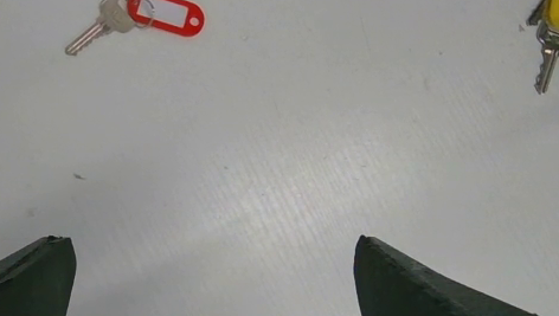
Guess how far the loose red-tagged key located at (136, 17) is from the lens.
Roughly 314 mm from the viewpoint.

Compute the depth of the spot at (66, 255) in camera coordinates.
Roughly 142 mm from the viewpoint.

Could you estimate how far the spot at (147, 295) is from the camera?
I'd say 298 mm.

